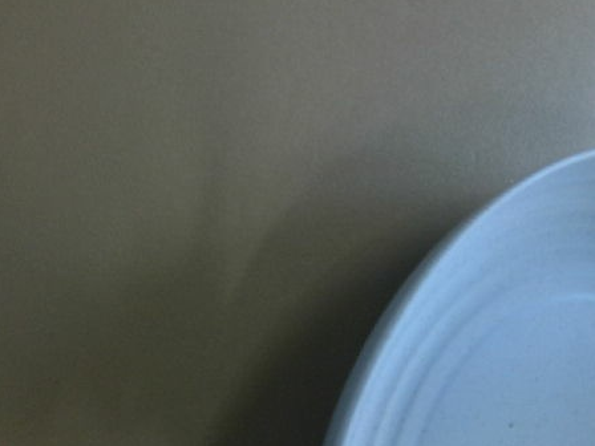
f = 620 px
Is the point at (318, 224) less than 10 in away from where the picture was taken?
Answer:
Yes.
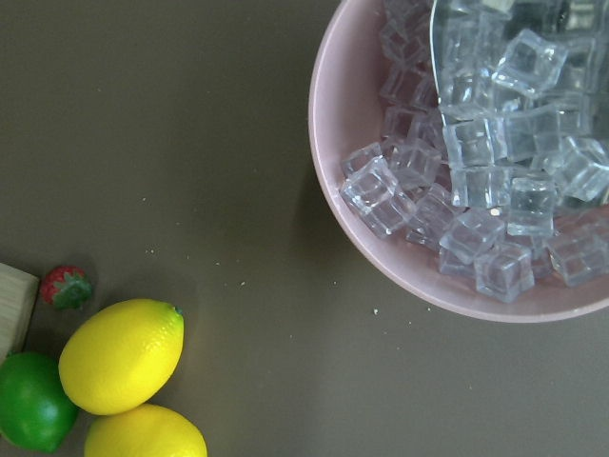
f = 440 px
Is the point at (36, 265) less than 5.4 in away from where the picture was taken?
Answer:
No.
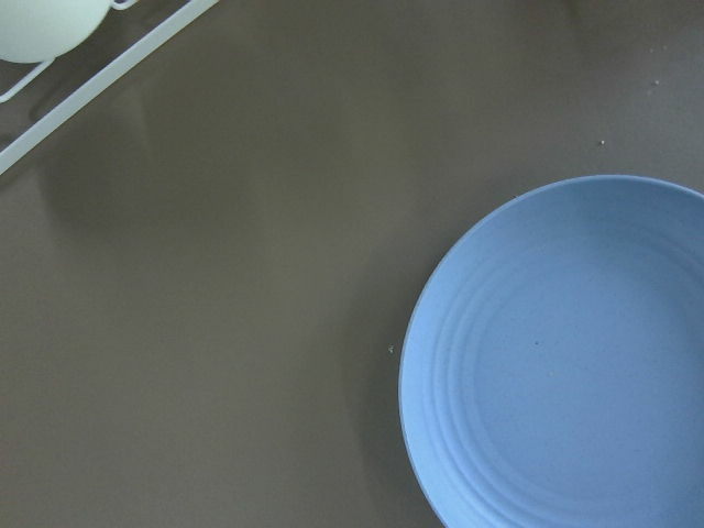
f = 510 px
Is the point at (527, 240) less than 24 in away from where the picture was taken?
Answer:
Yes.
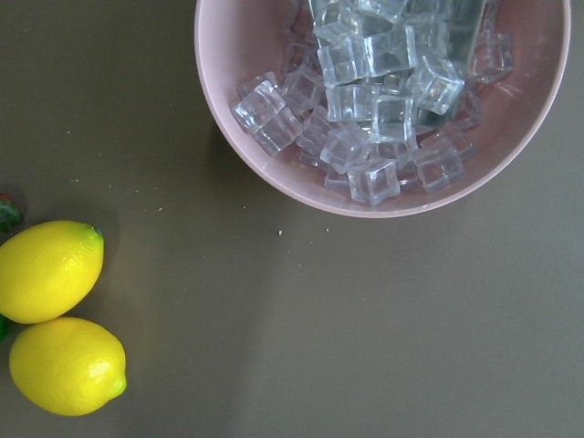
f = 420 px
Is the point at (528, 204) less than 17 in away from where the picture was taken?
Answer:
Yes.
